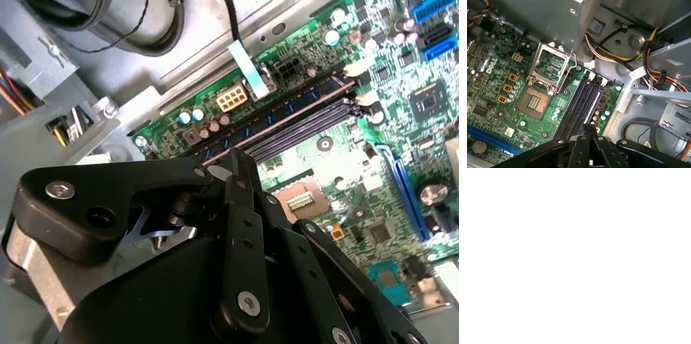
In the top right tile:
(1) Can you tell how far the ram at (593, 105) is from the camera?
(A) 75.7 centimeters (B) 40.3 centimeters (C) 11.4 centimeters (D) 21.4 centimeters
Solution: (D) 21.4 centimeters
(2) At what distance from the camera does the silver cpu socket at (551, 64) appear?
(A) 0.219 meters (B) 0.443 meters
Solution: (A) 0.219 meters
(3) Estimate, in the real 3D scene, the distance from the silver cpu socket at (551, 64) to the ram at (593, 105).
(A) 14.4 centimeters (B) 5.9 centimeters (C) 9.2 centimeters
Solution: (C) 9.2 centimeters
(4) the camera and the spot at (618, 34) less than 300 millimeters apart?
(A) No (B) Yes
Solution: (B) Yes
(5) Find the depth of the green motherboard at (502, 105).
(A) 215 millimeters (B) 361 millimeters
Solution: (A) 215 millimeters
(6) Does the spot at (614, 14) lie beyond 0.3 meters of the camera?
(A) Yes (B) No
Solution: (B) No
